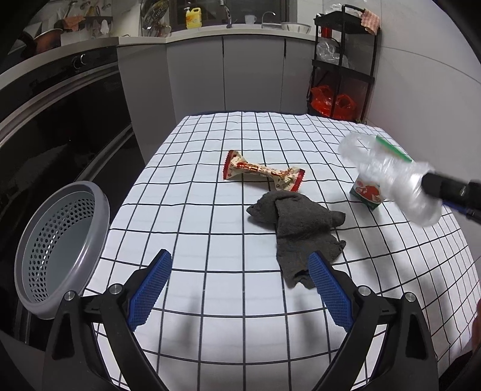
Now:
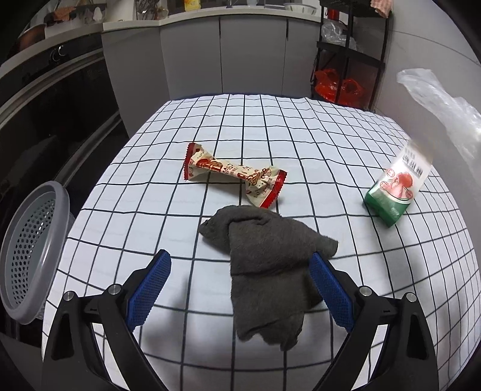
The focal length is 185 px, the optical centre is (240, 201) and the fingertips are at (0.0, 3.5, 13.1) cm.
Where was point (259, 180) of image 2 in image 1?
[285, 177]
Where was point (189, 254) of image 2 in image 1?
[239, 231]
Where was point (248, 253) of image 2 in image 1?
[290, 219]
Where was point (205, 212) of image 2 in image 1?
[246, 201]
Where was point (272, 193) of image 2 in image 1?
[295, 186]
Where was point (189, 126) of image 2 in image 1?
[214, 138]
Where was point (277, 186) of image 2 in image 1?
[298, 181]
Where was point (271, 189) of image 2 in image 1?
[294, 183]
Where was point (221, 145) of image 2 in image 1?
[246, 153]
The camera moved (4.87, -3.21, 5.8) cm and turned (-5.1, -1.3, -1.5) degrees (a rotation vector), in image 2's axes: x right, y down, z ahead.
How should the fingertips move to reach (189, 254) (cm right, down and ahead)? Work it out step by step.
In image 1: (239, 231)
Lens distortion: small
With the camera's turn undone = (239, 231) rotated by (5.1, 1.3, 1.5) degrees = (243, 214)
Shift in x = 243 - 189 = 54 px
Pixels from centre = 243 - 240 = 3 px
Depth = (focal length * move right - pixels from centre * move ahead) / shift = (185 * 4.87 - 3 * 5.8) / 54 = (900.95 - 17.4) / 54 = 883.55 / 54 = 16.4 cm
Right of the camera ~ -4.9 cm
Down from the camera ~ 5.0 cm
Offset = (right, down, depth) - fingertips = (-4.9, 5.0, 16.4) - (0.0, 3.5, 13.1) = (-4.9, 1.5, 3.3) cm
Between the fingers? no
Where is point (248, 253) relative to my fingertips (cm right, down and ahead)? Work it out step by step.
In image 1: (290, 219)
Lens distortion: small
With the camera's turn undone = (290, 219) rotated by (5.1, 1.3, 1.5) degrees = (294, 204)
Shift in y = 204 - 253 = -49 px
Pixels from centre = 204 - 201 = 3 px
Depth = (focal length * move down - pixels from centre * move ahead) / shift = (185 * (-3.21) - 3 * 5.8) / (-49) = (-593.85 - 17.4) / (-49) = -611.25 / (-49) = 12.5 cm
Right of the camera = (x - centre x) * depth / focal length = (248 - 240) * 12.5 / 185 = 0.5 cm
Down from the camera = (y - centre y) * depth / focal length = (253 - 201) * 12.5 / 185 = 3.5 cm
Offset = (right, down, depth) - fingertips = (0.5, 3.5, 12.5) - (0.0, 3.5, 13.1) = (0.5, 0.0, -0.6) cm
Between the fingers? yes
